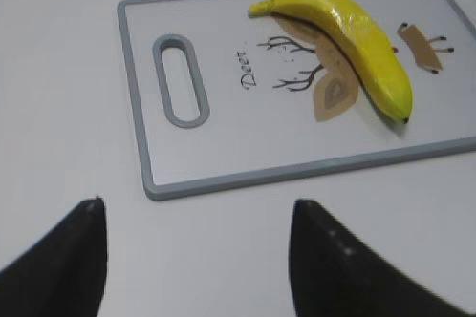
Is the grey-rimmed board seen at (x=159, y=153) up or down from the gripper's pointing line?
Down
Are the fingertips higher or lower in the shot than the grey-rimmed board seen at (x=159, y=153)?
Lower
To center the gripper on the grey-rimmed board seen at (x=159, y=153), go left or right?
Left
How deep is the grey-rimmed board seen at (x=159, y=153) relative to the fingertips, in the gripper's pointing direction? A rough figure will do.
255 millimeters
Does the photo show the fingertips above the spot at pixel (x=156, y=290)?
Yes
